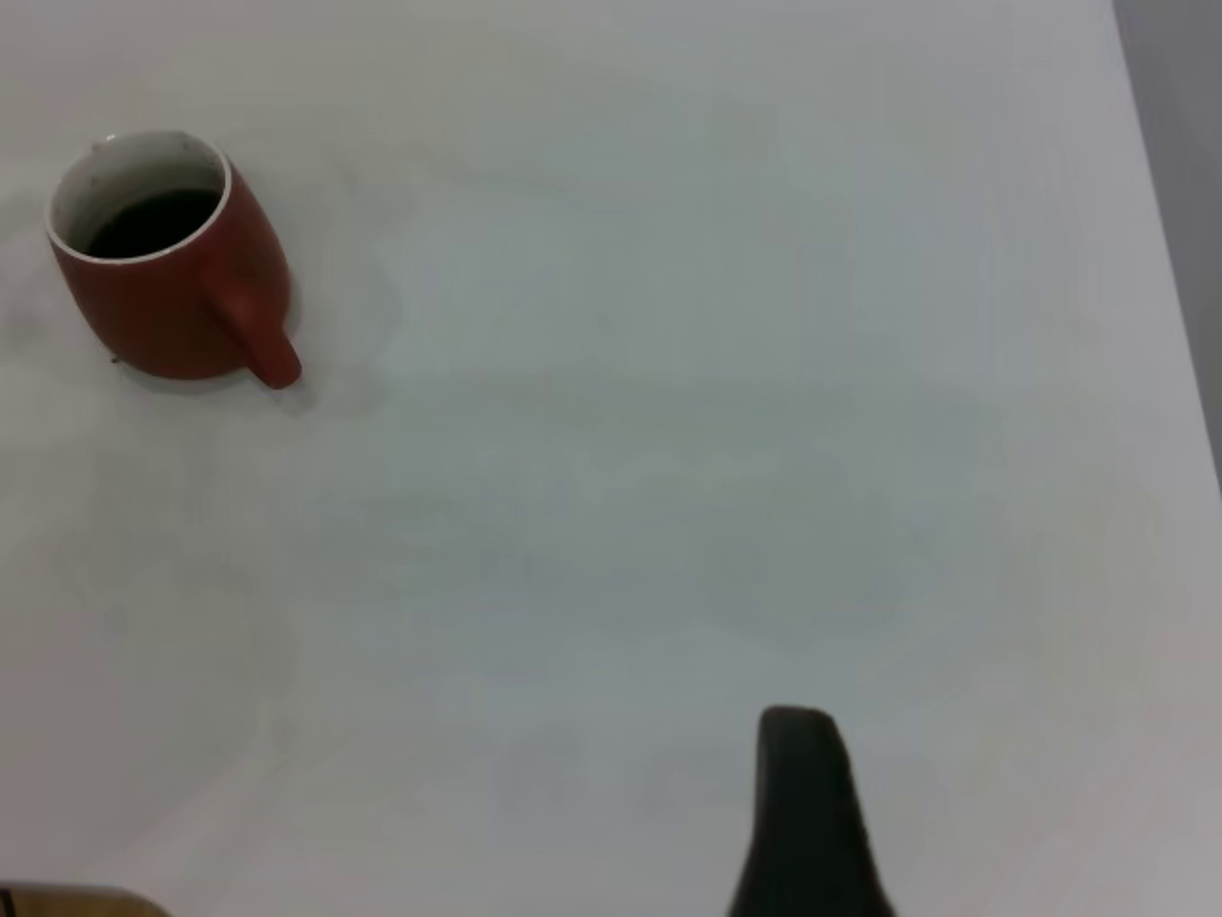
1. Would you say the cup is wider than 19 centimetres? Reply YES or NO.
NO
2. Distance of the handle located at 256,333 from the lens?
Around 49.4 centimetres
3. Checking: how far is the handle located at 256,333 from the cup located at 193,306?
Around 2.7 centimetres
